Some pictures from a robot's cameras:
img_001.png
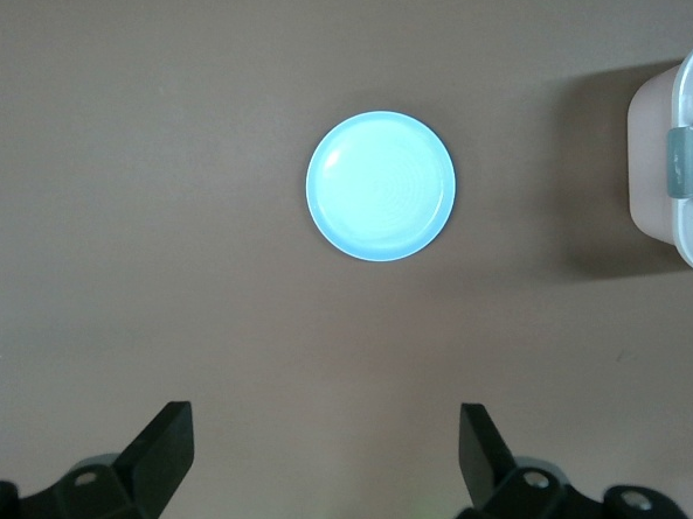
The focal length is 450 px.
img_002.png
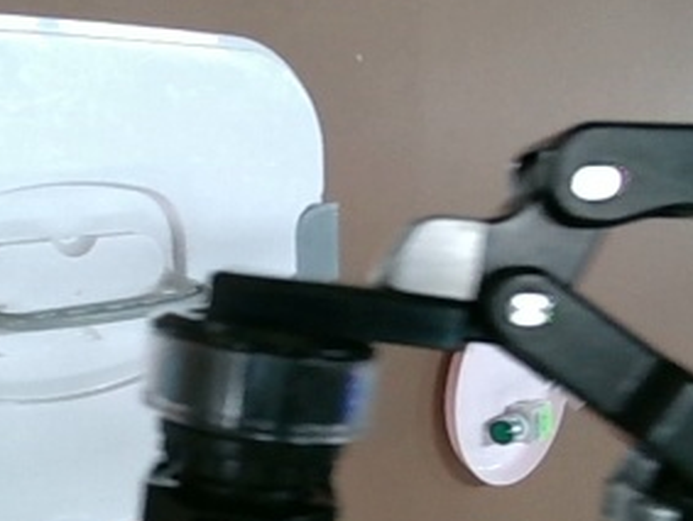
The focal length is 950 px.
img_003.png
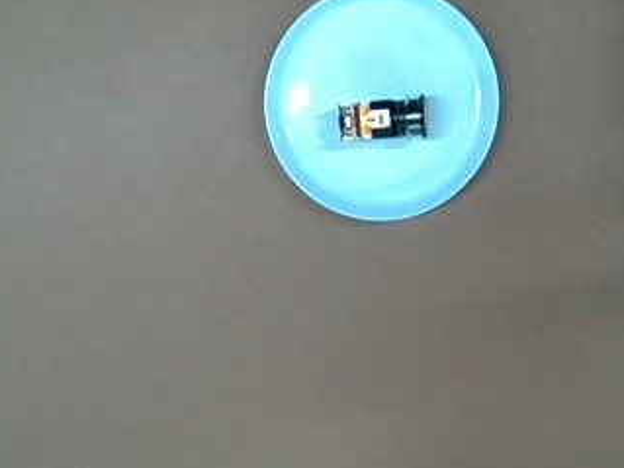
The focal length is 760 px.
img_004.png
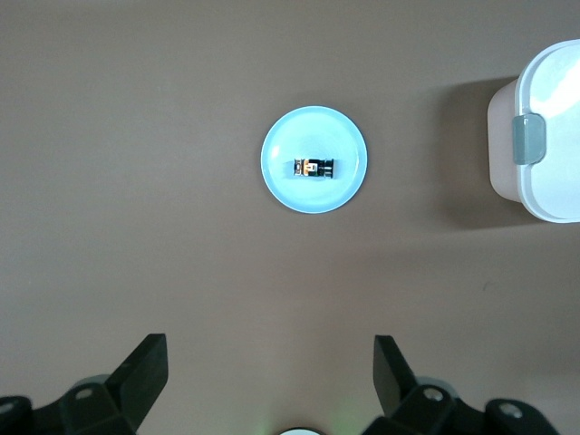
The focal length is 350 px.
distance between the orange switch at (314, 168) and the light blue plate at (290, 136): 7.5 centimetres
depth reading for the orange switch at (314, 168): 60.2 centimetres
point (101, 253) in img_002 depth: 43.1 centimetres
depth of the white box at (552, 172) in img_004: 46.8 centimetres
